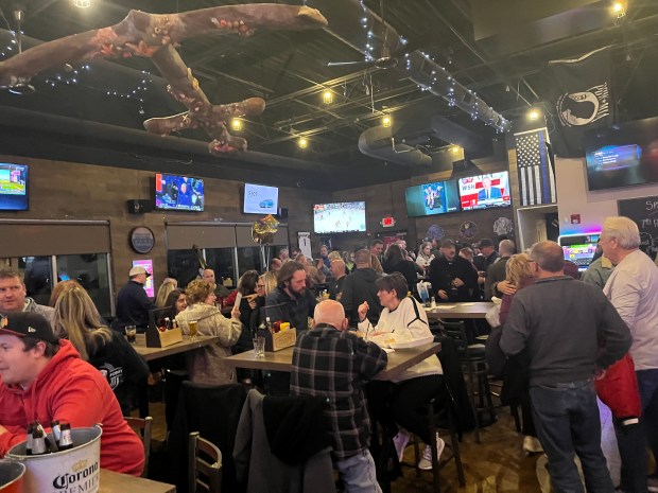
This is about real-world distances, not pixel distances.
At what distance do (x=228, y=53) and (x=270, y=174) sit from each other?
519cm

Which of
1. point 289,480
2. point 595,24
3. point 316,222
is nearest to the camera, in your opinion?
point 289,480

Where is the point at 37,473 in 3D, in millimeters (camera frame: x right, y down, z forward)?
(-703, 548, 1161)

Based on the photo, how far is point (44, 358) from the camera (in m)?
1.77

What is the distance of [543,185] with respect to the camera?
934 centimetres

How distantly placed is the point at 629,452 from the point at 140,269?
5264mm

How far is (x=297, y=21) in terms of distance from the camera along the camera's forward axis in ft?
11.1

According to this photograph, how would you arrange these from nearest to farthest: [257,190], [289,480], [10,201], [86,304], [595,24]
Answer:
[289,480]
[86,304]
[595,24]
[10,201]
[257,190]

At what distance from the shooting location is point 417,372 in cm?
327

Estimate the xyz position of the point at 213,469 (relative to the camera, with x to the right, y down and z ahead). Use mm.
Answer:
(-406, 786, 1696)

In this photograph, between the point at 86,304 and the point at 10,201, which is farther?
the point at 10,201

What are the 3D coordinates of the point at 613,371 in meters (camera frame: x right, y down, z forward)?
(1.59, 0.70, 2.68)

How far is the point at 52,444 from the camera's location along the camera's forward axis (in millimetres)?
1239

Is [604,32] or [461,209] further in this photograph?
[461,209]

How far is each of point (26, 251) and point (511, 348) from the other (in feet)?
22.9

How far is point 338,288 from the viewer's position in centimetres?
585

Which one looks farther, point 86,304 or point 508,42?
point 508,42

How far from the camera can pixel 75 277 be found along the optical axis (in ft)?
25.3

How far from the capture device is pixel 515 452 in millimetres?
3625

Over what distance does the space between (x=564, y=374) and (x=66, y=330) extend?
2.94 metres

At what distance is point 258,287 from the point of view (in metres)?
5.39

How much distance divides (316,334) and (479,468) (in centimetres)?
180

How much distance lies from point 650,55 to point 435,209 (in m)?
5.65
